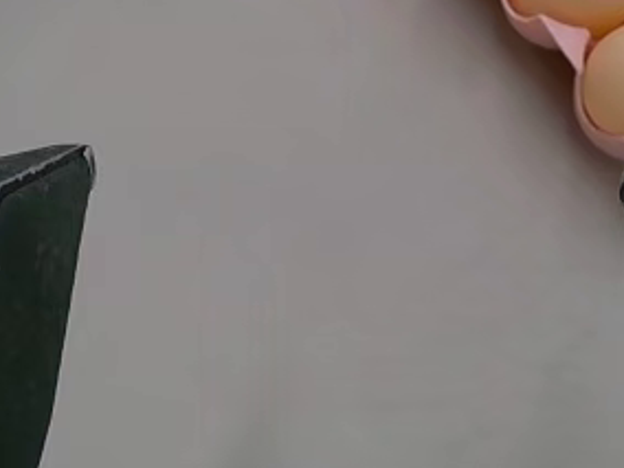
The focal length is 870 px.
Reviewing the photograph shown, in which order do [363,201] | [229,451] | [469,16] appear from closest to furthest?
[229,451] < [363,201] < [469,16]

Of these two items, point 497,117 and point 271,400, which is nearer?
point 271,400

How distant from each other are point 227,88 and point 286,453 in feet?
0.372

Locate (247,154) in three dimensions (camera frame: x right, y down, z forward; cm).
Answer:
(-1.9, -2.4, 25.9)

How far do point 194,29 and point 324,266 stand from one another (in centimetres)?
9.5

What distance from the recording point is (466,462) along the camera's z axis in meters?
0.224

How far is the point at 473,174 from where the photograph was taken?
0.877ft

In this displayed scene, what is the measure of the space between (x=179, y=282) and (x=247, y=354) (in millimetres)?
27

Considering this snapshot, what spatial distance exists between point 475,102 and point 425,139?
26mm

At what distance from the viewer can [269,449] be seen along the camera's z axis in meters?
0.219

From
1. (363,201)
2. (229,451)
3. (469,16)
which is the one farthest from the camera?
(469,16)

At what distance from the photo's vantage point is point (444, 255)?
0.826 feet

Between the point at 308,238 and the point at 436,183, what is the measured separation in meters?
0.045

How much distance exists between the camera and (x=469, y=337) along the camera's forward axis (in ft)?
0.789

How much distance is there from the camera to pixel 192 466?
0.703 ft

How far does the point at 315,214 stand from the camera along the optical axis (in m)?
0.252

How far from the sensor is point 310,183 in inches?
10.11

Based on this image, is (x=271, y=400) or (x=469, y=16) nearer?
(x=271, y=400)

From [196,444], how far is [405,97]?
0.127 m

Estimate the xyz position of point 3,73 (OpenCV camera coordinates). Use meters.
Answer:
(-0.096, -0.050, 0.264)

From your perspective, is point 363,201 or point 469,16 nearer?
point 363,201

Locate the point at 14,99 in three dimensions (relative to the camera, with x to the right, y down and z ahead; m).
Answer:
(-0.091, -0.041, 0.260)

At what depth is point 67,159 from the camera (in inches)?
3.64
